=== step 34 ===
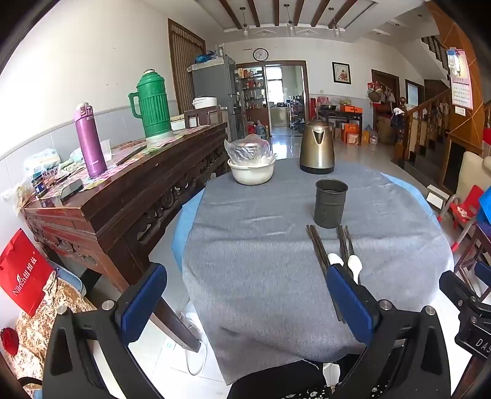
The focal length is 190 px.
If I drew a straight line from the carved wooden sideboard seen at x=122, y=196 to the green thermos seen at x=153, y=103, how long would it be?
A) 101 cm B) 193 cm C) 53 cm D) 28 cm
C)
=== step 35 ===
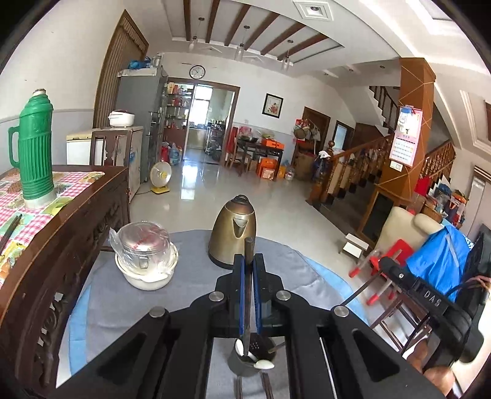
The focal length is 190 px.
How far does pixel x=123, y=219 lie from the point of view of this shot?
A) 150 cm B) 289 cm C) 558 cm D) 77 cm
D)
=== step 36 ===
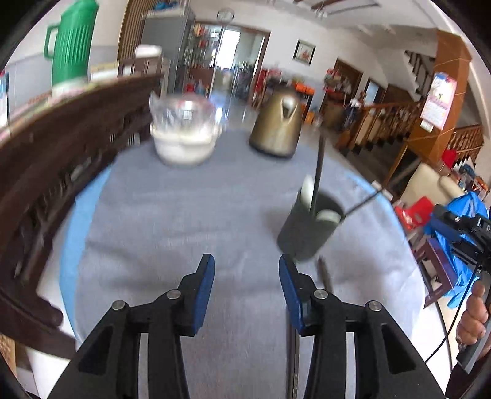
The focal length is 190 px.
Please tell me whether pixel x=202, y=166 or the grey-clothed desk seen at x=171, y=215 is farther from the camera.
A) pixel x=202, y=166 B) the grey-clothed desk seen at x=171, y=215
A)
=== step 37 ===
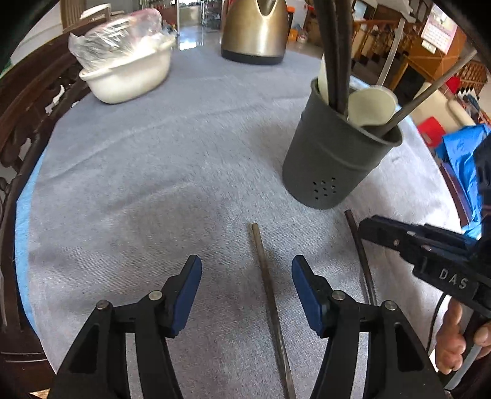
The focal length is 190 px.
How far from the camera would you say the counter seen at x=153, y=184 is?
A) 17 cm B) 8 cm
A)
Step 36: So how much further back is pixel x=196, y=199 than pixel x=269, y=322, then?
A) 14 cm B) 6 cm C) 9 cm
A)
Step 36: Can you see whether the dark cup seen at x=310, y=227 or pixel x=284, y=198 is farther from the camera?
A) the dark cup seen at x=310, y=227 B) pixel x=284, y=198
B)
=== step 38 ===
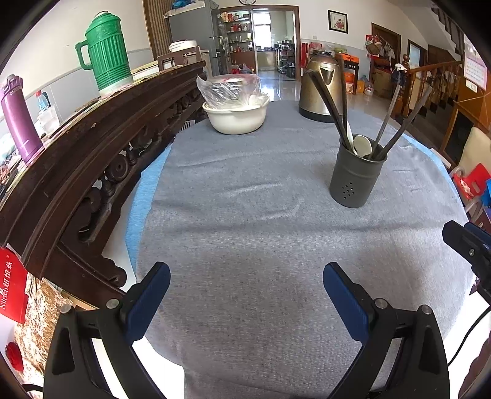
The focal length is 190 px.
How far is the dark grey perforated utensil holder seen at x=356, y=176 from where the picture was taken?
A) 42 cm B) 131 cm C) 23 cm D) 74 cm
C)
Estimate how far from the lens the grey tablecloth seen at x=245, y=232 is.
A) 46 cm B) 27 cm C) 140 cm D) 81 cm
B)
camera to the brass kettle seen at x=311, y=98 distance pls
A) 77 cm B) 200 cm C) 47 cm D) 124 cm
C)
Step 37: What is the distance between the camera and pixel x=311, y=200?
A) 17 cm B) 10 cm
A)
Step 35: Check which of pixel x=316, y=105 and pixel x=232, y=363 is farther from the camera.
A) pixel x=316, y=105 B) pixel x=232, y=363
A)
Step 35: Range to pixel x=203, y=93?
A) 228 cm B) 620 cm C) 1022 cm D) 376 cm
D)
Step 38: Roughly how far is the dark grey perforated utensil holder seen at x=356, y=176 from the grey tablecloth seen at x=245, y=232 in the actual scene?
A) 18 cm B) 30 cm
A)
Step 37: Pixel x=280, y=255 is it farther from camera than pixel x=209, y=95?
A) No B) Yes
A)
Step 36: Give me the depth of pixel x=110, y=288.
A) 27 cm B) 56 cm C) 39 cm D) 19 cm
D)
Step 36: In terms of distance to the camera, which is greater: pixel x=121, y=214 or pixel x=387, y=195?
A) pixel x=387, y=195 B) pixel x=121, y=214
A)
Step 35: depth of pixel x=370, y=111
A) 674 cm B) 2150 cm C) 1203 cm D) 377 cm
D)
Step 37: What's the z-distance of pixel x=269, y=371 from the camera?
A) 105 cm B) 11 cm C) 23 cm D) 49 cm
B)
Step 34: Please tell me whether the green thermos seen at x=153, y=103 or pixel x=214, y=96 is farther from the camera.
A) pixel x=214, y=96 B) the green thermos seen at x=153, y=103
A)
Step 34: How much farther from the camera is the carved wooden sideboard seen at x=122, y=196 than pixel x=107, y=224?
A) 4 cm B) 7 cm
A)
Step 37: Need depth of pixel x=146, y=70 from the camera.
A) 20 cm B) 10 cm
A)
